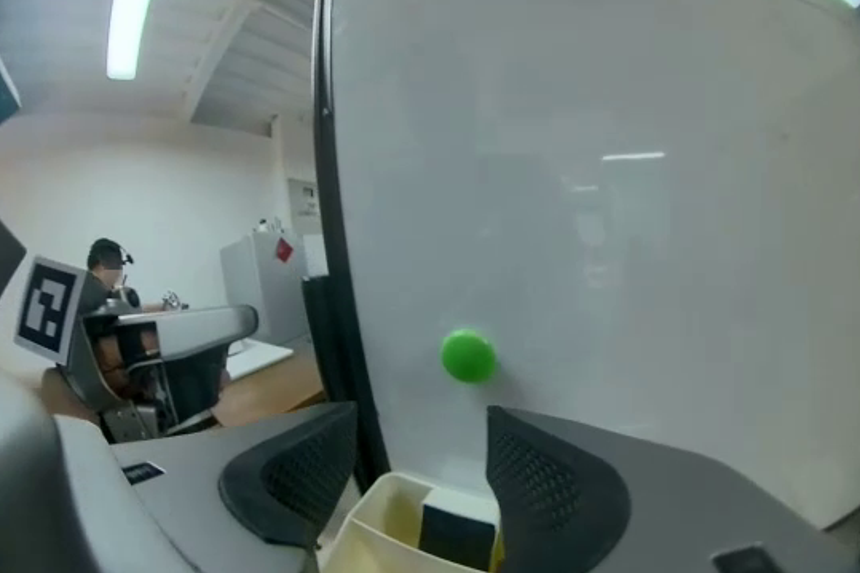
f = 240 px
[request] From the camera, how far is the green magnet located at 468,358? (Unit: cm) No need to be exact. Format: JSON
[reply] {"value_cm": 14}
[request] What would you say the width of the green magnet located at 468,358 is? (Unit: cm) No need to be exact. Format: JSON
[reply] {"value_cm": 3}
